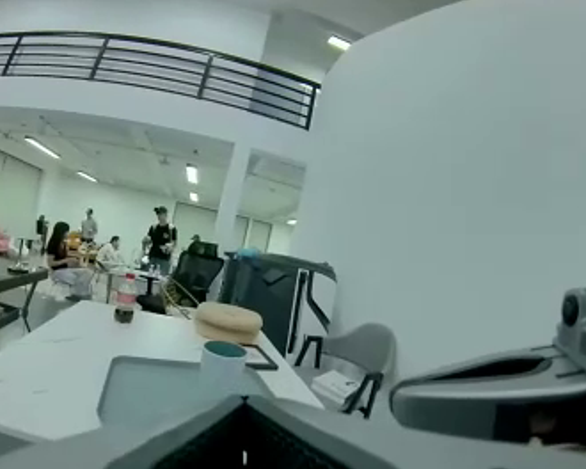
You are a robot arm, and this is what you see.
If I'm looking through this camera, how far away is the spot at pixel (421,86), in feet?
5.6
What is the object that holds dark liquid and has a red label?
It is a plastic drink bottle.
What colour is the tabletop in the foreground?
The tabletop is white.
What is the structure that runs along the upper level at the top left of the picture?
A black metal railing
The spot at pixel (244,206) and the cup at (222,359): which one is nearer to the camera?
cup at (222,359)
